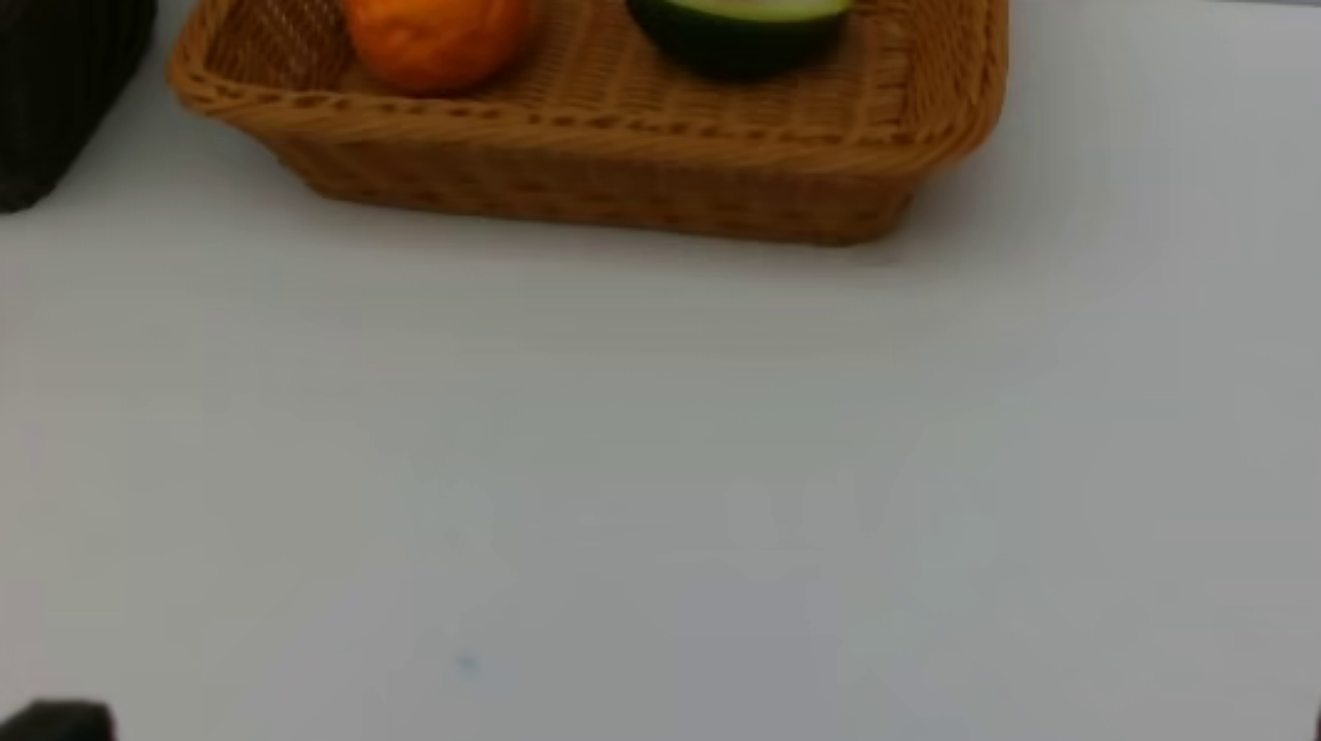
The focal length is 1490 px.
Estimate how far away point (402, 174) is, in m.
0.544
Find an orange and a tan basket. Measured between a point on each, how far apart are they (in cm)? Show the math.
Orange: at (437, 3), depth ≈ 56.3 cm
Tan basket: at (583, 187), depth ≈ 53.6 cm
Difference in the image plane ≈ 9.2 cm
Depth difference = 56.3 - 53.6 = 2.7 cm
Total distance = √(difference in the image plane² + depth difference²) = √(9.2² + 2.7²) = 9.6 cm
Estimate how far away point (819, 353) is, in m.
0.518
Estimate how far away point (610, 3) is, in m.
0.650
